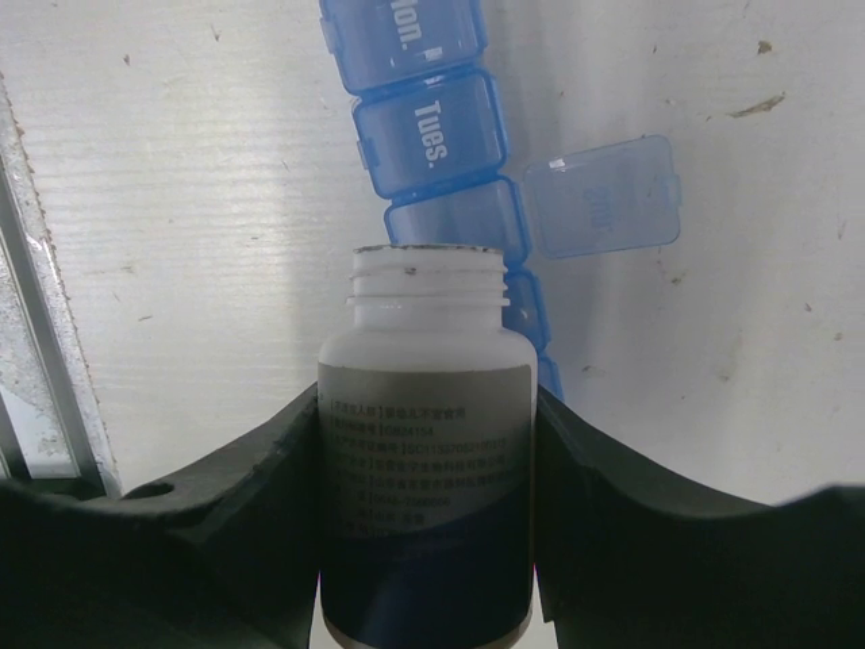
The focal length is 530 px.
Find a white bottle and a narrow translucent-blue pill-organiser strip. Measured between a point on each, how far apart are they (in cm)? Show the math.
White bottle: at (427, 388), depth ~ 9.9 cm
Narrow translucent-blue pill-organiser strip: at (427, 111), depth ~ 14.0 cm
Gap in the image plane ~ 6.9 cm
Depth gap = 14.0 - 9.9 = 4.1 cm
Total distance = sqrt(gap in the image plane**2 + depth gap**2) = sqrt(6.9**2 + 4.1**2) = 8.0 cm
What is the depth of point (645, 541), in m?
0.062
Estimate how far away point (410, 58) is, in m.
0.133
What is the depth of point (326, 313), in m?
0.184
